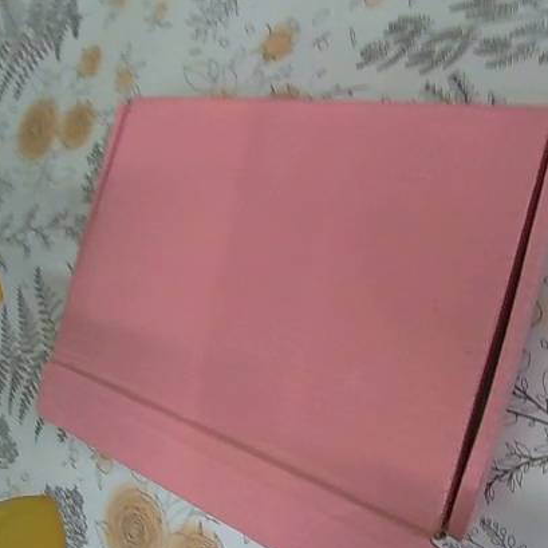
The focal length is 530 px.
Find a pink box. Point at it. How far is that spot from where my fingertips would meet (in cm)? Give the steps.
Where the fingertips would meet: pixel (322, 517), depth ≈ 9.3 cm
Pink box: pixel (307, 278), depth ≈ 18.6 cm
Forward = object depth - fingertip depth = 18.6 - 9.3 = 9.3 cm
Right of the fingertips ≈ -0.4 cm
Down from the fingertips ≈ -5.0 cm
Distance = sqrt(forward^2 + right^2 + down^2) = sqrt(9.3^2 + (-0.4)^2 + (-5.0)^2) = 10.6 cm
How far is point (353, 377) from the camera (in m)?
0.17
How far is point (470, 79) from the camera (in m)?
0.19
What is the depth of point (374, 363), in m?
0.17
